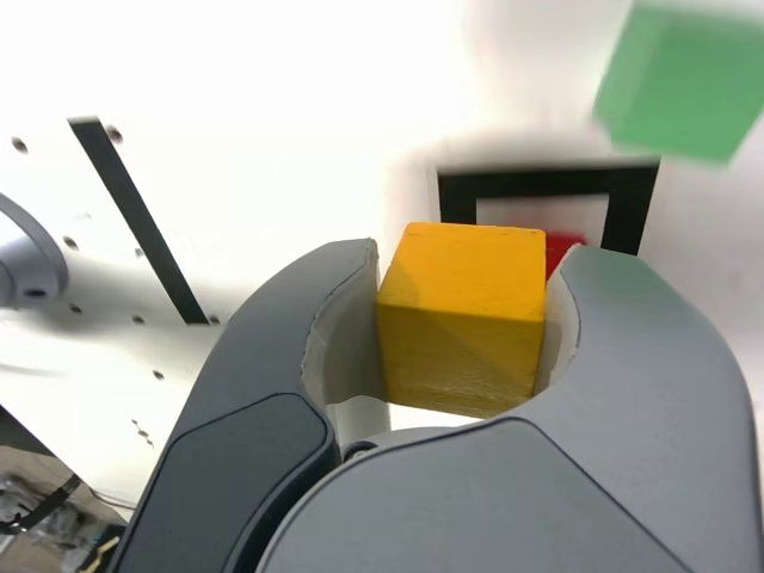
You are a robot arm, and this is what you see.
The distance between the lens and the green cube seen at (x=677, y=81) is 146 millimeters.
